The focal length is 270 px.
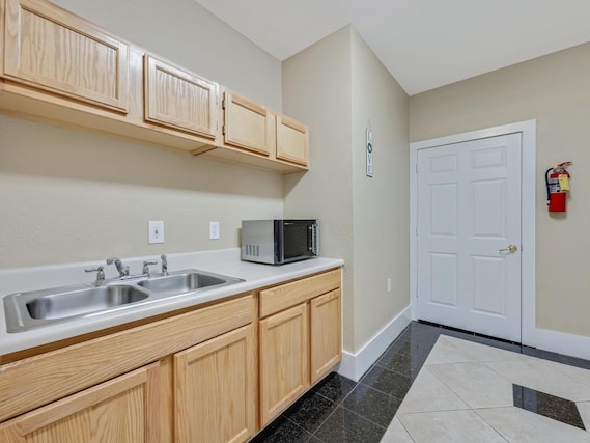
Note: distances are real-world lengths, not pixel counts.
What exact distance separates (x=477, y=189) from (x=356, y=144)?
1539 millimetres

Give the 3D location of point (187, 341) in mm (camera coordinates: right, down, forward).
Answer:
(-427, 474, 1052)

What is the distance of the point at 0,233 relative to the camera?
3.48ft

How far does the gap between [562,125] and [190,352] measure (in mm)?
3254

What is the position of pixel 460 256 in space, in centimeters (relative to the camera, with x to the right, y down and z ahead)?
(169, 36, 287)

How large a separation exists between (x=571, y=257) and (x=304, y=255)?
7.41 ft

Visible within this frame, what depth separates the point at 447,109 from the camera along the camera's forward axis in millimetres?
2931

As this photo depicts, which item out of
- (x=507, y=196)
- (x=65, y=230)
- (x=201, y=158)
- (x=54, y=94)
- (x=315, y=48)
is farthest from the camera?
(x=507, y=196)

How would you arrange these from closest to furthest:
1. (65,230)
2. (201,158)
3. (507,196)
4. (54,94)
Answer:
(54,94)
(65,230)
(201,158)
(507,196)

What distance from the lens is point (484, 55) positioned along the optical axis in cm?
246

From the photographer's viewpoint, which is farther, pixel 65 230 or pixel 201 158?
pixel 201 158

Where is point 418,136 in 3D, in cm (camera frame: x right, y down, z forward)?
(137, -95, 310)

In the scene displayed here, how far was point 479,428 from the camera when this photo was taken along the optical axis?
1514 mm

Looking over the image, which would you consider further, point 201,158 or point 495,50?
point 495,50

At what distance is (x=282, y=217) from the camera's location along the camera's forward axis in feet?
7.90

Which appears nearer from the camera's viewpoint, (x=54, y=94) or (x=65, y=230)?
(x=54, y=94)

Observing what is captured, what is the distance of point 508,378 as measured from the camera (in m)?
2.00

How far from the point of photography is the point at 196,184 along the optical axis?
1.77 metres

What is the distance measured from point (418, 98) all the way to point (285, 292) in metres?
2.79

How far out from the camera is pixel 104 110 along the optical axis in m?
1.13

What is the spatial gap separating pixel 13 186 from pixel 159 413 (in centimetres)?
111

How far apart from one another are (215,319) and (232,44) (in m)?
1.95

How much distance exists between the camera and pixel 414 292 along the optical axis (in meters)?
3.13
